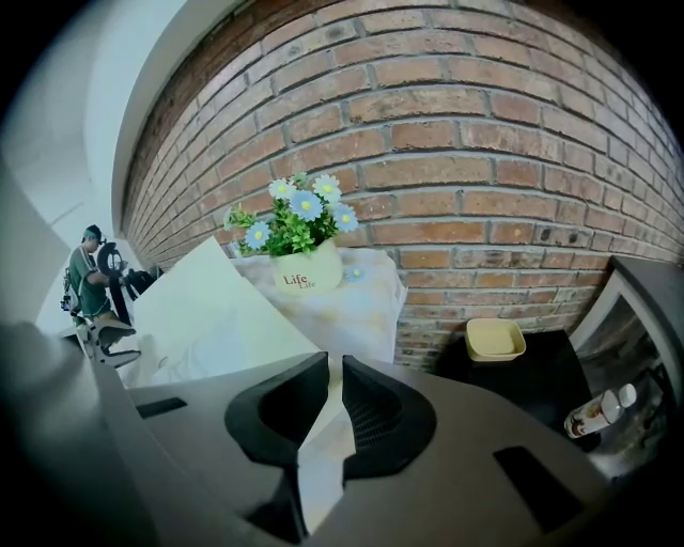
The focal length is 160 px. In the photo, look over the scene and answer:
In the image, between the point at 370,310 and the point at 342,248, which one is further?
the point at 342,248

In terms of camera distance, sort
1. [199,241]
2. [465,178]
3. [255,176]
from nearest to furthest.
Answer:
[465,178] → [255,176] → [199,241]

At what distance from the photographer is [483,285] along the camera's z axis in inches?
12.55

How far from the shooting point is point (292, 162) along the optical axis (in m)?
0.29

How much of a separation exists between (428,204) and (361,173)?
137mm

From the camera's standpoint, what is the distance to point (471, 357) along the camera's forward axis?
12.96 inches

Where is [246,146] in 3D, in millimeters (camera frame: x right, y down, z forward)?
(-218, -295, 285)

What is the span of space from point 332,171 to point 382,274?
21.9cm

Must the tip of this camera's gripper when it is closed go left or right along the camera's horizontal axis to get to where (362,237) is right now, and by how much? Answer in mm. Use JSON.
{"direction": "right", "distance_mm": 56}

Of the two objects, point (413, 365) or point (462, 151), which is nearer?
point (462, 151)

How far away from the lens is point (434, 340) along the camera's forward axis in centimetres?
47.8

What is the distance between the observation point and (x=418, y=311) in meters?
0.42

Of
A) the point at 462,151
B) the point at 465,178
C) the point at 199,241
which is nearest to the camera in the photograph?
the point at 462,151

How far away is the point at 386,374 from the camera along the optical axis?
7.9 centimetres

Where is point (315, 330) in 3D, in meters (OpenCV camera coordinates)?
(-0.033, 0.075, 0.207)

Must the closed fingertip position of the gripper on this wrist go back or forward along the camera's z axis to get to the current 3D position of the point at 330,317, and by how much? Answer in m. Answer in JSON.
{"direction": "forward", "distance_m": 0.114}

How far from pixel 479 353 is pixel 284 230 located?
514 mm

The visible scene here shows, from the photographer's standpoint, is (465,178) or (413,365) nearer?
(465,178)

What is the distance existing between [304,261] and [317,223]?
0.06 meters

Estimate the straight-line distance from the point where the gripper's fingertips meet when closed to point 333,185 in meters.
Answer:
0.18

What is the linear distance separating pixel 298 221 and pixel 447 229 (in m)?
0.28

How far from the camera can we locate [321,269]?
0.812 ft

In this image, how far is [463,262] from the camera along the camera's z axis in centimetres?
30.6

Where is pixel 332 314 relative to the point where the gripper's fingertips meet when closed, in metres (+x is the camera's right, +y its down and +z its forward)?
(-0.004, 0.004, 0.118)

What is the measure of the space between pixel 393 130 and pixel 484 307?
46.9 centimetres

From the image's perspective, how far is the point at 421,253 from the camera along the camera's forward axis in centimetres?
32.9

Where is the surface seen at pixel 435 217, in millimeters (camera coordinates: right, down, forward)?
(183, -110, 277)
